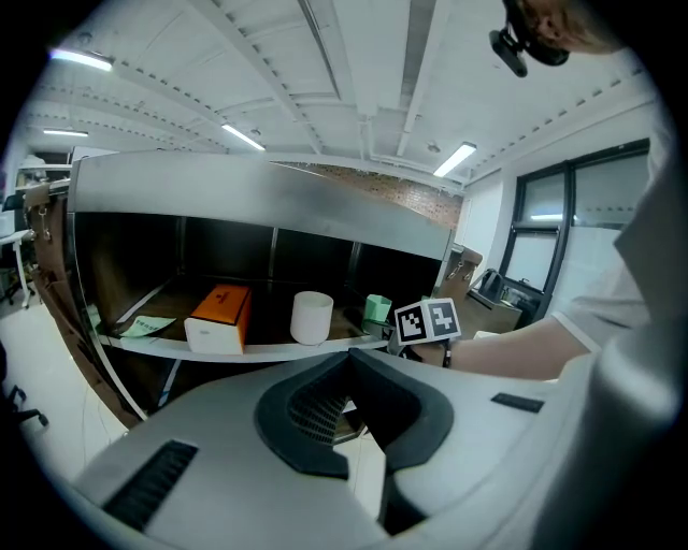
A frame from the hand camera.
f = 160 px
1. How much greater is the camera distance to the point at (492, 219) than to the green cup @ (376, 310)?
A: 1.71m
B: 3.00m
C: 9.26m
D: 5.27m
A
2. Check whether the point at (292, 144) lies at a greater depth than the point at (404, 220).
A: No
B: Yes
B
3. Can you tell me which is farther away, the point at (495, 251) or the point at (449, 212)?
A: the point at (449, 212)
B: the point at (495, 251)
A
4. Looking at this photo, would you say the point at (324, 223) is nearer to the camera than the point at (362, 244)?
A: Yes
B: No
A
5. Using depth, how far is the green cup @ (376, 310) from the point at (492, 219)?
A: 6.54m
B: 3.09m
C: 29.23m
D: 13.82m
B
